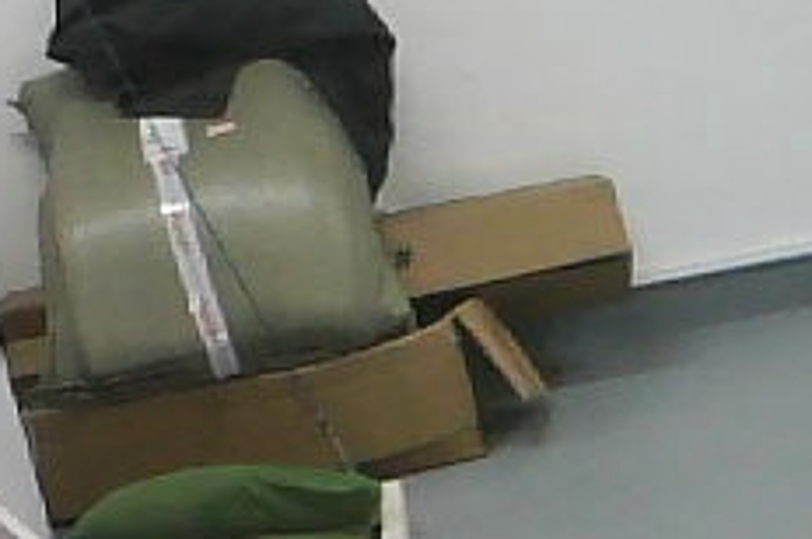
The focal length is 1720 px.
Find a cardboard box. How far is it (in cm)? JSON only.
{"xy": [540, 250], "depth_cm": 315.5}
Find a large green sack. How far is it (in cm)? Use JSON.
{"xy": [274, 180], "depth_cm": 291.8}
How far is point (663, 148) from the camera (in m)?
3.389
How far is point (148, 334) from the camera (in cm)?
287.4
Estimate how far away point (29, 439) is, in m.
2.981
